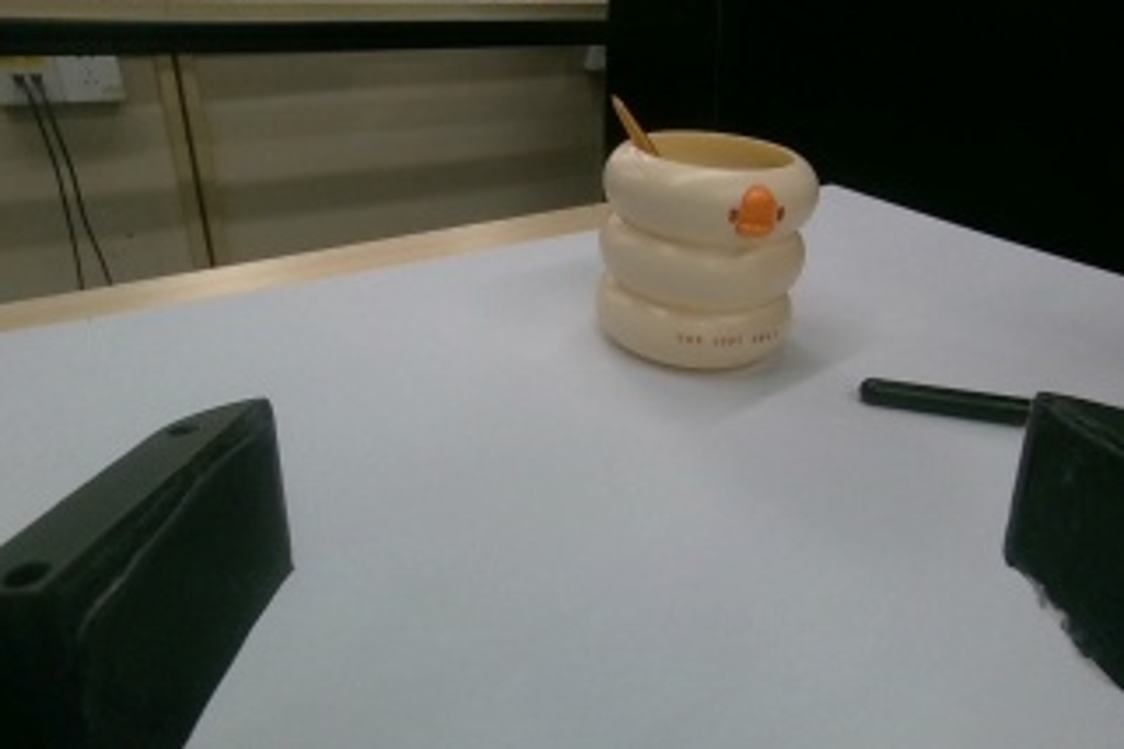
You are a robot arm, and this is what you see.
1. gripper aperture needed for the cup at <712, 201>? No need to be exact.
10 centimetres
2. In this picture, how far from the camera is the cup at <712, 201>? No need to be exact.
33 centimetres
